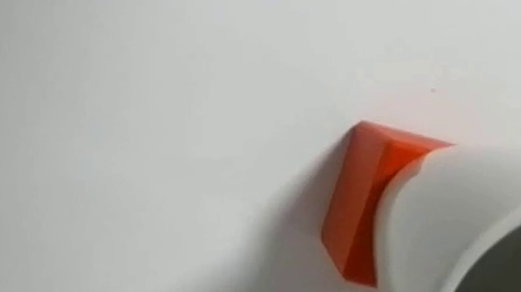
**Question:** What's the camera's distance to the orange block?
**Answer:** about 271 mm

